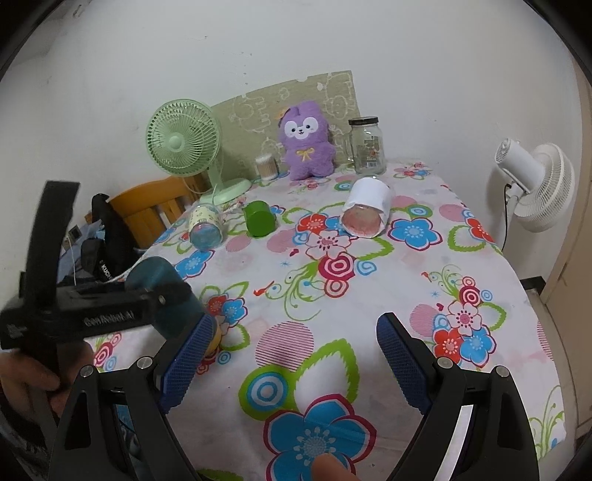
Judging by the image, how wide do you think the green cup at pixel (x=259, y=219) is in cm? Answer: 5.0 centimetres
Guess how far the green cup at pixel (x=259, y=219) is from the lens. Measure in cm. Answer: 37.6 centimetres
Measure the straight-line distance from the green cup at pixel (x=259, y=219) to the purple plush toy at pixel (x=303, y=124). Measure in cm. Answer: 32.8 centimetres
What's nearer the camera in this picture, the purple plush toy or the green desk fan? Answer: The green desk fan
